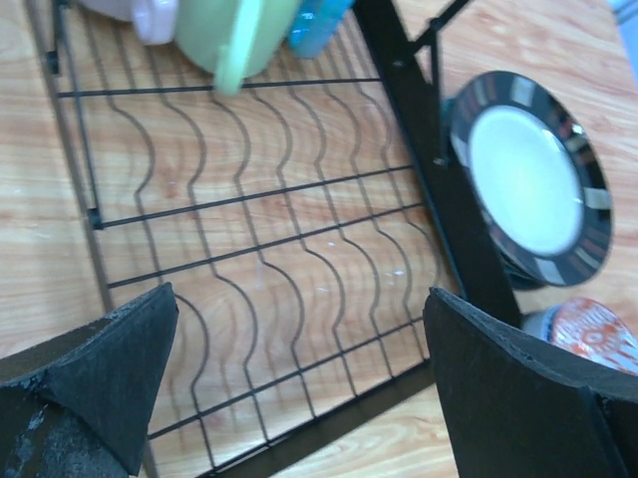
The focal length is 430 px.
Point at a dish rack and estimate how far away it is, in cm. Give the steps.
Location: (279, 198)
Edges: (90, 247), (470, 185)
Apparent size = √((470 - 90)² + (247 - 185)²) = 385 px
Physical size ≈ 29.1 cm
Depth = focal length · physical size / apparent size = 430 · 29.1 / 385 = 32.5 cm
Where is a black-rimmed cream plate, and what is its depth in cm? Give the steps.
Location: (520, 143)
Edges: (488, 71), (582, 282)
Apparent size = √((582 - 488)² + (282 - 71)²) = 231 px
Physical size ≈ 22.2 cm
Depth = focal length · physical size / apparent size = 430 · 22.2 / 231 = 41.3 cm
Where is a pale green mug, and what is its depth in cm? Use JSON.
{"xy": [229, 30], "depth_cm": 28.4}
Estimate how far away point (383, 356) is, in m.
0.35
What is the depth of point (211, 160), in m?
0.33
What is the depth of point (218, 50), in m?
0.30
